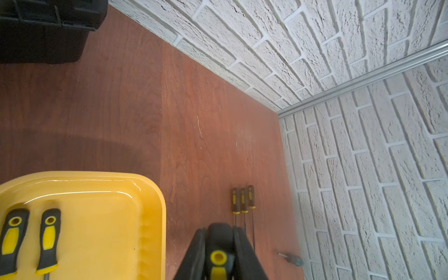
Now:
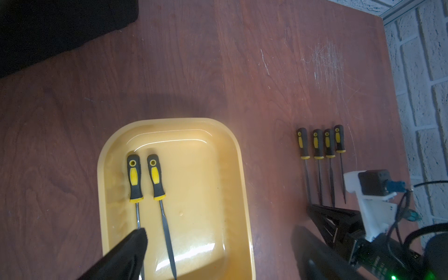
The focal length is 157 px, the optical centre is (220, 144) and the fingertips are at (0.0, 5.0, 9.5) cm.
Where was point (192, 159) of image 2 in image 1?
[108, 214]
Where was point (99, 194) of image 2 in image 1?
out of view
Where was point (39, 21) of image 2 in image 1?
out of view
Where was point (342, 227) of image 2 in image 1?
out of view
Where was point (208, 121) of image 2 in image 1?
[135, 177]
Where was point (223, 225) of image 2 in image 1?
out of view
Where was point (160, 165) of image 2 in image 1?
[60, 223]
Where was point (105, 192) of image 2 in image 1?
out of view
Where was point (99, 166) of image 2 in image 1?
out of view
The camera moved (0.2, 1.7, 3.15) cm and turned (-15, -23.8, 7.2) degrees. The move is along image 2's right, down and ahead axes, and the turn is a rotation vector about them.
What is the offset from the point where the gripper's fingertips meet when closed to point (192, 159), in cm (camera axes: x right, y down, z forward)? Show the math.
Match in image 1: (108, 214)
Lens distortion: small, but non-square pixels can throw off triangulation
Depth ≈ 25.8 cm
Right of the camera ≈ -4.7 cm
Down from the camera ≈ 2.3 cm
From the fingertips = (right, down, depth) − fingertips = (-4.7, 2.3, 25.8) − (0.0, 5.0, 9.5) = (-4.7, -2.7, 16.3) cm
Between the fingers? no
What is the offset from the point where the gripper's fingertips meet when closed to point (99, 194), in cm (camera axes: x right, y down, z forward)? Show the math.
Match in image 1: out of view, so can't triangulate
Depth ≈ 16.0 cm
Right of the camera ≈ -12.4 cm
Down from the camera ≈ 4.8 cm
From the fingertips = (right, down, depth) − fingertips = (-12.4, 4.8, 16.0) − (0.0, 5.0, 9.5) = (-12.4, -0.2, 6.5) cm
Between the fingers? no
